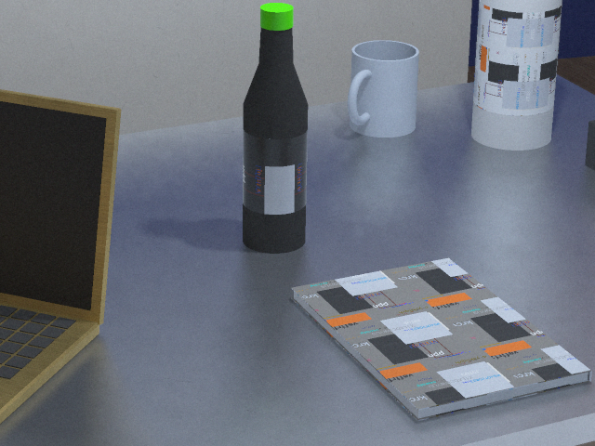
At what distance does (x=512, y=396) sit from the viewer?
142.3 cm

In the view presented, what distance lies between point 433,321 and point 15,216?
369 millimetres

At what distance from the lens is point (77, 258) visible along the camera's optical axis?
150.5 centimetres

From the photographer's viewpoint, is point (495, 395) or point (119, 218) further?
point (119, 218)

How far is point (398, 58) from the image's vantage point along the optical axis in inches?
78.08

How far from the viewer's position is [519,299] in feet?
5.209

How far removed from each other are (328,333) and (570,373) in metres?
0.212

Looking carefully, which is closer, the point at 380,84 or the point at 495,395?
the point at 495,395

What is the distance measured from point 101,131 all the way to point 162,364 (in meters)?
0.200

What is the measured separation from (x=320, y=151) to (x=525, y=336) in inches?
18.73

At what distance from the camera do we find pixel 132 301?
157.1 centimetres

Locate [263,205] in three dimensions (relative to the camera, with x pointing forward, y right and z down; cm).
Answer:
(165.1, -3.2, -1.6)

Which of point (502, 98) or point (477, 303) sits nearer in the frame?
point (477, 303)

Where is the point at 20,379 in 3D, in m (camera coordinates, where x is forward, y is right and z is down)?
(1.414, -0.220, 0.125)

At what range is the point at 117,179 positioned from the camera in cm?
182.8

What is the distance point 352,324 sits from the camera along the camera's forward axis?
1.514 metres

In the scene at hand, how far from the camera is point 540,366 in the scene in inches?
57.11

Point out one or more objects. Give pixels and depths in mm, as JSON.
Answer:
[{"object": "book", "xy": [438, 338], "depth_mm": 1493}]
